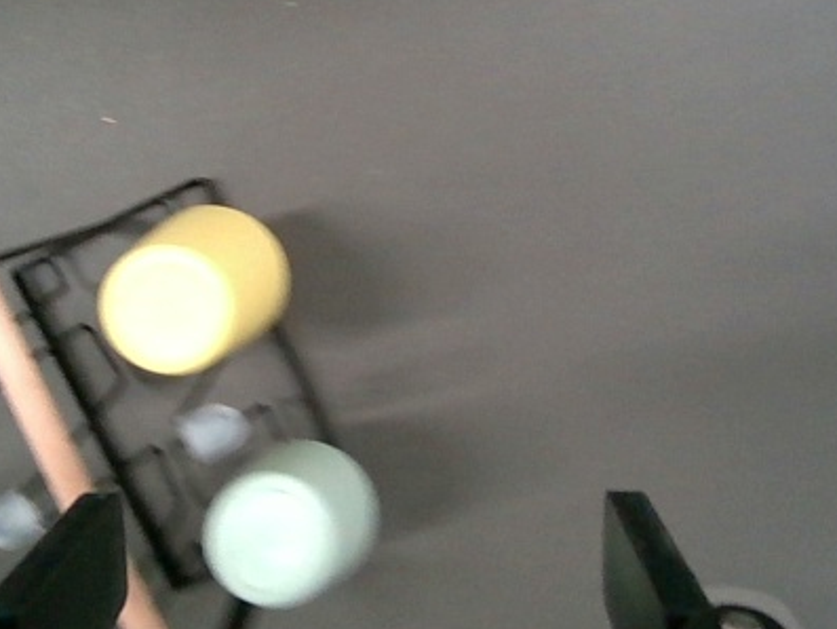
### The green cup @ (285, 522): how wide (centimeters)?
About 6.6 cm, judging by the image.

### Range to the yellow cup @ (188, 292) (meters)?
Roughly 0.344 m.

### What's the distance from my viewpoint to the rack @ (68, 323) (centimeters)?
Looks like 50.1 cm.

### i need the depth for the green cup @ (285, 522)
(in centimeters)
Maybe 36.2 cm.

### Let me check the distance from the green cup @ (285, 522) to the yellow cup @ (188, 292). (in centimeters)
My estimate is 11.2 cm.

